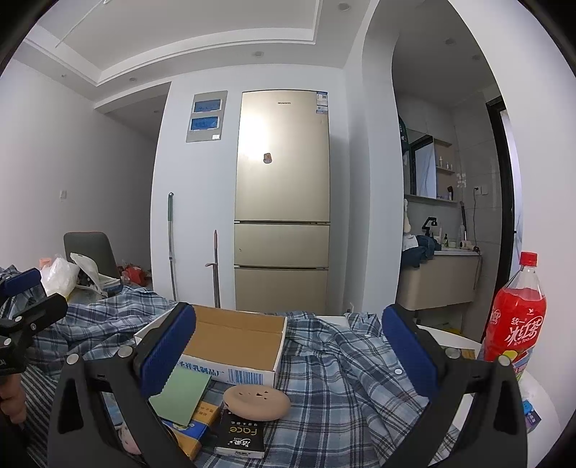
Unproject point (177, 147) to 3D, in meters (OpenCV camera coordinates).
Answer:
(-0.962, -0.820, 1.652)

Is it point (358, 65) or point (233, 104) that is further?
point (233, 104)

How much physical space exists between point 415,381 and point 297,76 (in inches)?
85.25

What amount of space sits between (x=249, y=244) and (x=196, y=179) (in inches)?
34.90

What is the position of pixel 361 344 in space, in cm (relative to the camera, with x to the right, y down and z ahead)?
(12.4, 17.4, 32.5)

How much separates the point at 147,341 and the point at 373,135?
4.845ft

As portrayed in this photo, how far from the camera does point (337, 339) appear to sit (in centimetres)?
34.6

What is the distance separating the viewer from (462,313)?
1.541m

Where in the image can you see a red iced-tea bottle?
(517,317)

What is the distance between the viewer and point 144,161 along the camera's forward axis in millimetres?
2993

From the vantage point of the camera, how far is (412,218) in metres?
1.660

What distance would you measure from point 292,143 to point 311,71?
3.651 ft

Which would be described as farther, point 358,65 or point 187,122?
point 187,122

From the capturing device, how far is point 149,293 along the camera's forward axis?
508 millimetres

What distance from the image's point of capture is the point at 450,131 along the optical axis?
62.45 inches

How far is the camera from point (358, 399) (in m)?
0.224

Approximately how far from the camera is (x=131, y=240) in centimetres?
284.4

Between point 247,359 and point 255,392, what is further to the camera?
point 247,359
